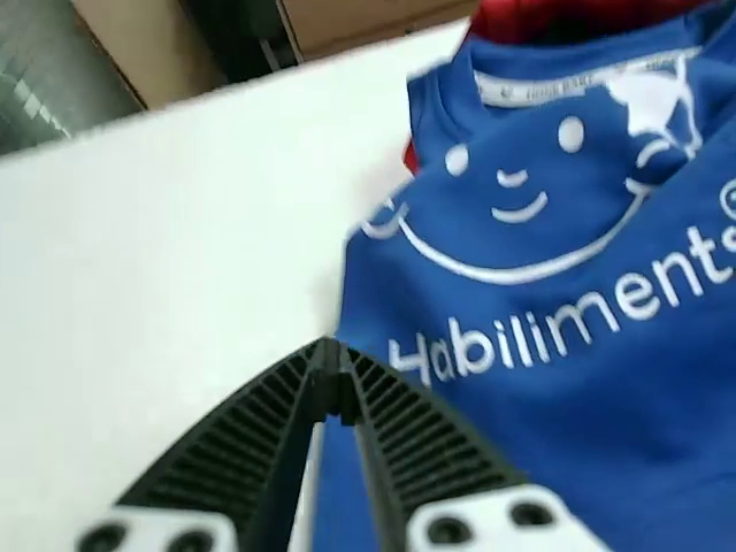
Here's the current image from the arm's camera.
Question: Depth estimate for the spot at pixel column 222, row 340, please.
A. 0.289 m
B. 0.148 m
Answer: A

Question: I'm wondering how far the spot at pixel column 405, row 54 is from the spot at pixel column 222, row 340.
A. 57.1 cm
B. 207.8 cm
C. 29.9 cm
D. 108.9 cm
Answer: C

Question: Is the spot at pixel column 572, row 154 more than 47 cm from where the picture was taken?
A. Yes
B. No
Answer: B

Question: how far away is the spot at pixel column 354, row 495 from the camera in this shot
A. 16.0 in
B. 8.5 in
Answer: B

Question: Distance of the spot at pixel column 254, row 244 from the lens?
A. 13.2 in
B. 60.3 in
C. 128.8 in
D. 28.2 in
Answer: A

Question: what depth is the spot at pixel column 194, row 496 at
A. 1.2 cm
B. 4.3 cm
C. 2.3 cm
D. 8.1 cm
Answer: D

